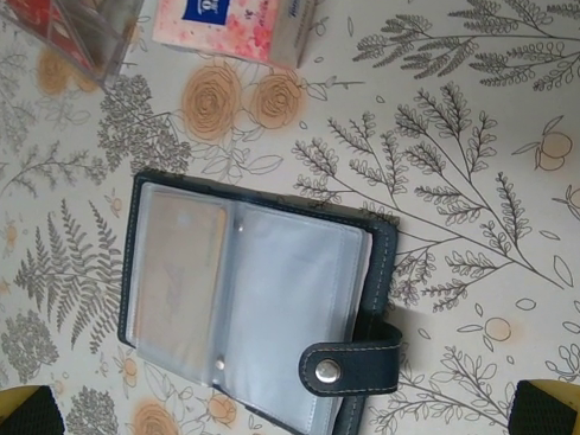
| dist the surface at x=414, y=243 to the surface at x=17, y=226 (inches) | 12 |
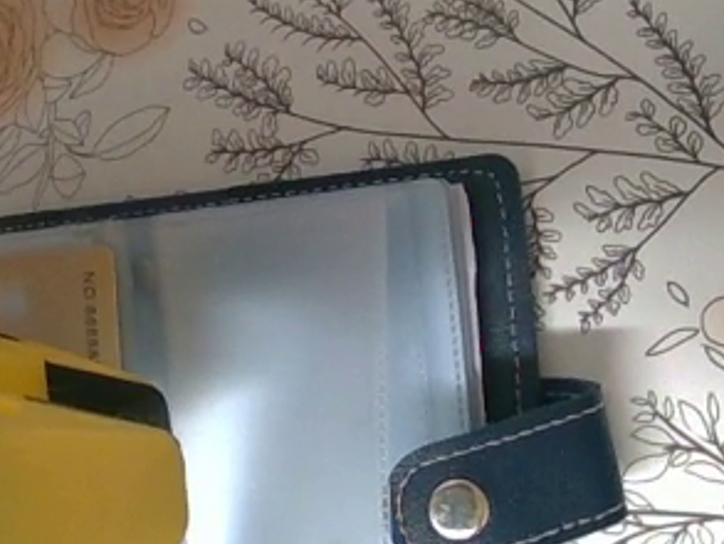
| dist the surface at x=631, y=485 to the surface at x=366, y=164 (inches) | 3 |
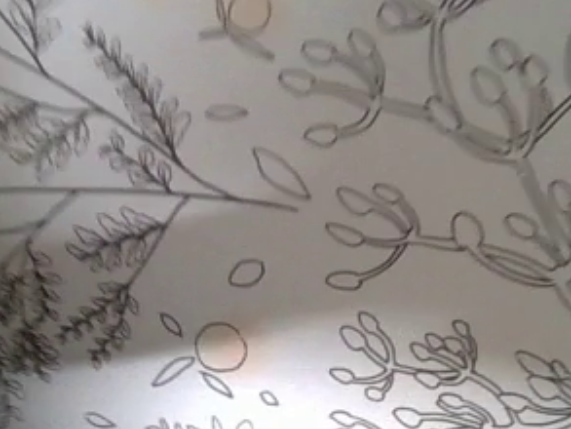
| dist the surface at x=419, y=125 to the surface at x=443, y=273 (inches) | 1 |
